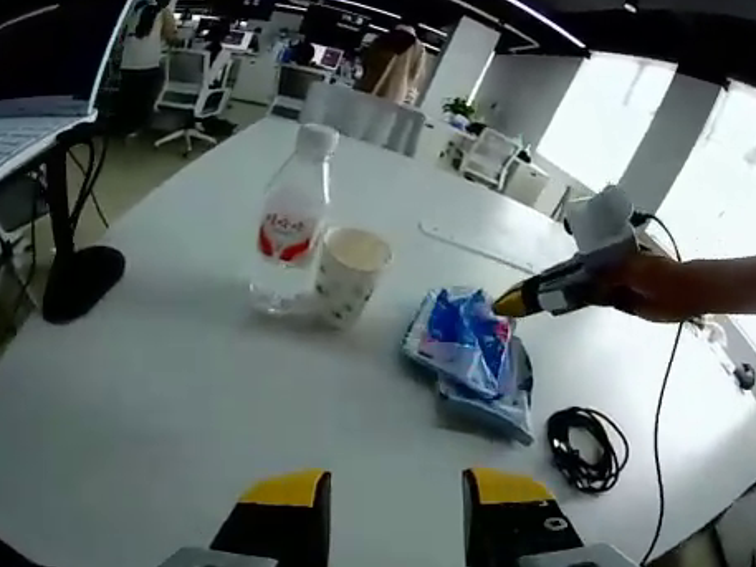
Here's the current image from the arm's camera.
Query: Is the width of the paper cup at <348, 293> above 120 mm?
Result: Nope.
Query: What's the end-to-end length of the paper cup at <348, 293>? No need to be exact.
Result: 95 mm.
